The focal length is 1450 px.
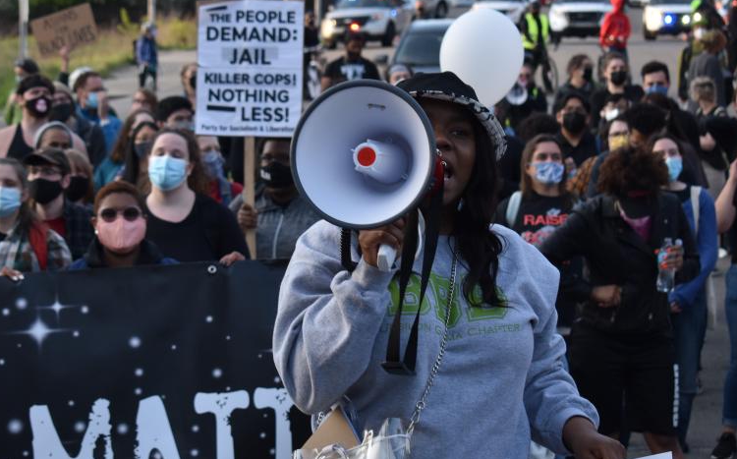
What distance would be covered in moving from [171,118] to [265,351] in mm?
5814

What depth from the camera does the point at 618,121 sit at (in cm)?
960

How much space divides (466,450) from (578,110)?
802cm

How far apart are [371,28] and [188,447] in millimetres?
35265

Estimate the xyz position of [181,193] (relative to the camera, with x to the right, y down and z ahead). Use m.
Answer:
(-0.98, -0.19, 7.62)

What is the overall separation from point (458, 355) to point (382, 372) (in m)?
0.18

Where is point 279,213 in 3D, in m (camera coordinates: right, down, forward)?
(-0.46, -0.08, 7.48)

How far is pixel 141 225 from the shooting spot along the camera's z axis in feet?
20.8

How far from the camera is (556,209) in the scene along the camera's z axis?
7.79 m

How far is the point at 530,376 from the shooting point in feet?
10.9

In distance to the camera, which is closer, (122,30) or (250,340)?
(250,340)

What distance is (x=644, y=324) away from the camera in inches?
244

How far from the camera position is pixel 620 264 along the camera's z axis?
6329mm

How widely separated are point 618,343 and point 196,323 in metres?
1.84

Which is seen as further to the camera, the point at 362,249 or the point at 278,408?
the point at 278,408

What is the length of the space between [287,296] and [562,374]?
0.74m

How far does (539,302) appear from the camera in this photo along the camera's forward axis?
3206mm

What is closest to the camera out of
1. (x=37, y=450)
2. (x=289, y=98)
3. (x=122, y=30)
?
(x=37, y=450)

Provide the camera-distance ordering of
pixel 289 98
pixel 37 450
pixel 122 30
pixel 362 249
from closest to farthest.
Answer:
pixel 362 249, pixel 37 450, pixel 289 98, pixel 122 30

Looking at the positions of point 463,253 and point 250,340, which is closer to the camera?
point 463,253

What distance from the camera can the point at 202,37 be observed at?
25.8 feet

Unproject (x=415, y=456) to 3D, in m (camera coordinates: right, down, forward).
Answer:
(0.10, 0.46, 2.96)

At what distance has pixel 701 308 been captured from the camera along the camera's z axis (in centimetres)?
722
